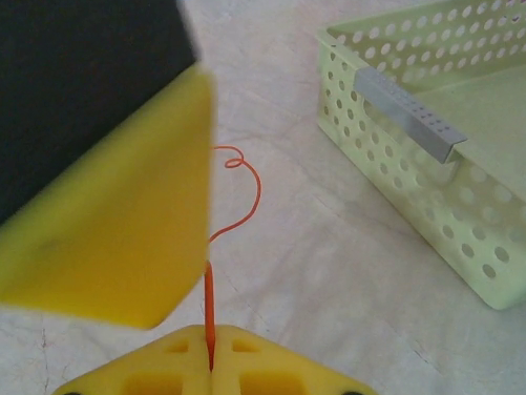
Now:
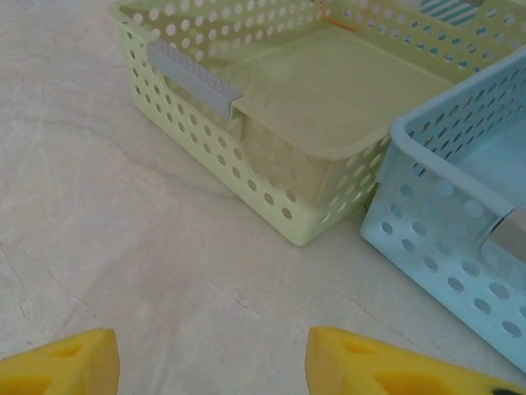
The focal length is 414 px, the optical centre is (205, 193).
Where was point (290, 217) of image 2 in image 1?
[492, 276]
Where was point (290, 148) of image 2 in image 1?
[519, 205]
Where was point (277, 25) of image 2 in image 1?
[485, 53]
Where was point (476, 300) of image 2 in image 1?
out of view
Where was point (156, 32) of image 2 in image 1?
[357, 54]
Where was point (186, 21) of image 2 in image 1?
[387, 45]
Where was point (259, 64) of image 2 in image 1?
[456, 95]
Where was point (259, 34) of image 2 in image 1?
[462, 62]
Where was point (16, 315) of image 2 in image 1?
[196, 311]
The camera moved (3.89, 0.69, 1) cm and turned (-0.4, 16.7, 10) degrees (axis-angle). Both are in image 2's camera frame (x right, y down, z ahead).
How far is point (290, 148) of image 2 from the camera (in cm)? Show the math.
In image 1: (519, 205)
Lens distortion: small
Without the rotation = (519, 205) rotated by (0.4, -16.7, -10) degrees = (358, 164)
Shift in x = 358 - 290 = 68 px
Pixels from centre = 358 - 205 = 153 px
Depth = (focal length × move right - pixels from centre × move ahead) / shift = (414 × 3.89 - 153 × 1) / 68 = (1610.46 - 153) / 68 = 1457.46 / 68 = 21.4 cm
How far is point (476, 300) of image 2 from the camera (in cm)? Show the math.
In image 1: out of view, so can't triangulate
Estimated depth ≈ 20.3 cm
